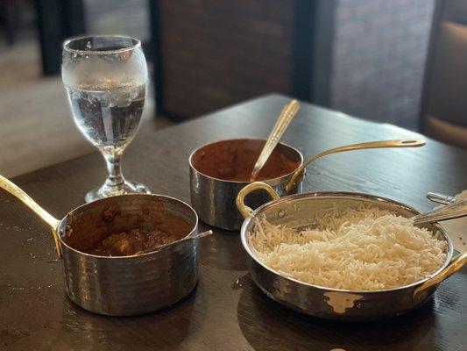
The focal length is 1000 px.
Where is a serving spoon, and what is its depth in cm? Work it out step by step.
Position in the image: (275, 136)
Edge pixels: (250, 181), (296, 100)
Apparent span = sqrt((296 - 250)^2 + (181 - 100)^2) = 93 px
Real span ≈ 9.2 cm
Distance = focal length * real span / apparent span = 1000 * 9.2 / 93 = 98.9 cm
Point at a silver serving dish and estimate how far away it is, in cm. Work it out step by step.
Position in the image: (286, 184)
Edge pixels: (191, 200), (422, 140)
Apparent span = sqrt((422 - 191)^2 + (200 - 140)^2) = 239 px
Real span ≈ 21.7 cm
Distance = focal length * real span / apparent span = 1000 * 21.7 / 239 = 90.8 cm
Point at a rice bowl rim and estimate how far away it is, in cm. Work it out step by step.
Position in the image: (340, 196)
Edge pixels: (242, 225), (452, 246)
Apparent span = sqrt((452 - 242)^2 + (246 - 225)^2) = 211 px
Real span ≈ 17.8 cm
Distance = focal length * real span / apparent span = 1000 * 17.8 / 211 = 84.4 cm
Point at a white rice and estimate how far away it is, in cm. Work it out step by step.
Position in the image: (351, 251)
Edge pixels: (251, 246), (444, 253)
Apparent span = sqrt((444 - 251)^2 + (253 - 246)^2) = 193 px
Real span ≈ 15.4 cm
Distance = focal length * real span / apparent span = 1000 * 15.4 / 193 = 79.8 cm
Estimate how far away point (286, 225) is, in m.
0.88
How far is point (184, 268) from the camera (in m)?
0.80
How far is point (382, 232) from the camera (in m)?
0.81
